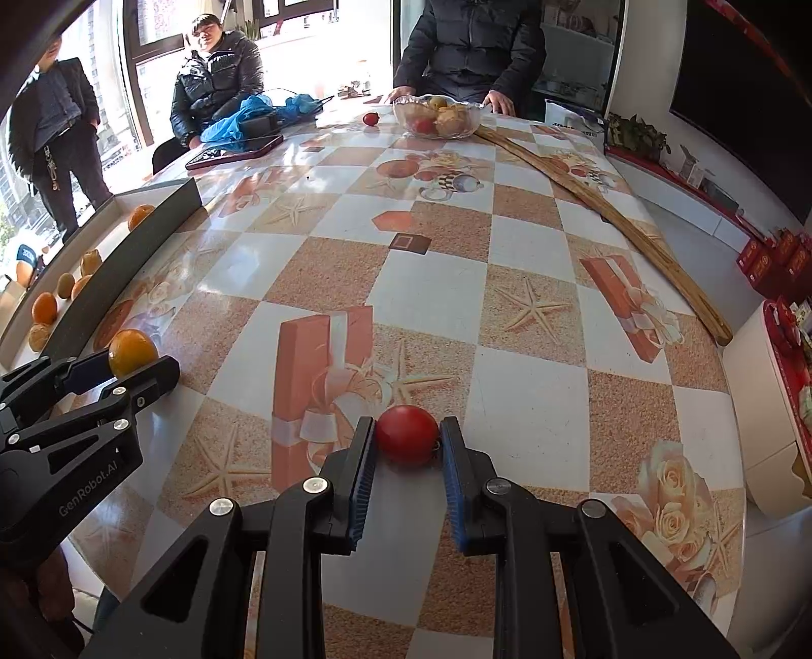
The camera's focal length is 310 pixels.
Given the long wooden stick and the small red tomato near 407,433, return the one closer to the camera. small red tomato
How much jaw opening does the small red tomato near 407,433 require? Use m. 0.023
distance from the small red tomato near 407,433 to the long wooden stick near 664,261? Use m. 0.246
